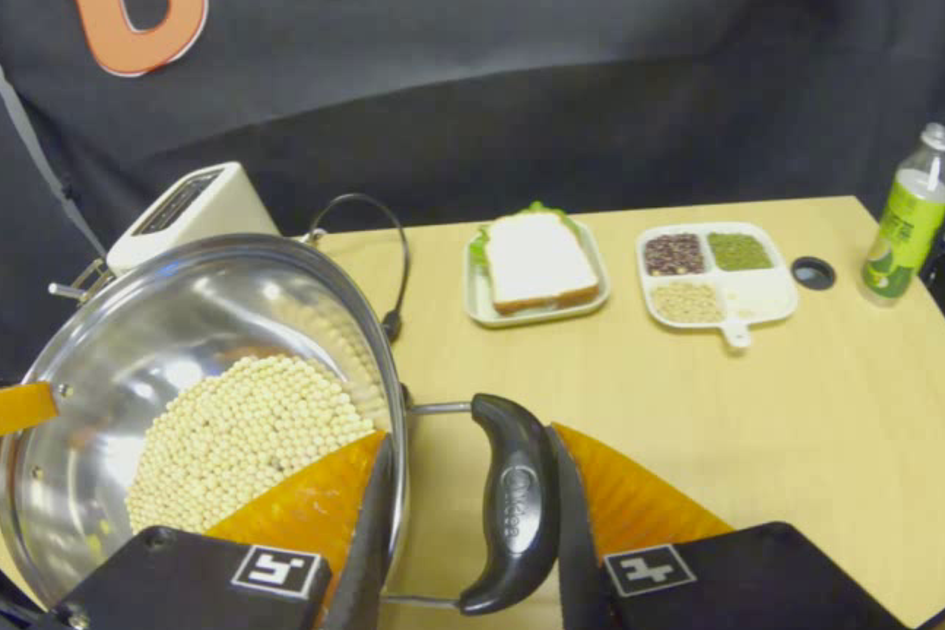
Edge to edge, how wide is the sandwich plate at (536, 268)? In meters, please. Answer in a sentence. The real-world width of the sandwich plate at (536, 268) is close to 0.149 m.
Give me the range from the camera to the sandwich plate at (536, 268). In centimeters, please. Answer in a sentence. Measured from the camera, the sandwich plate at (536, 268) is 48.2 cm away.
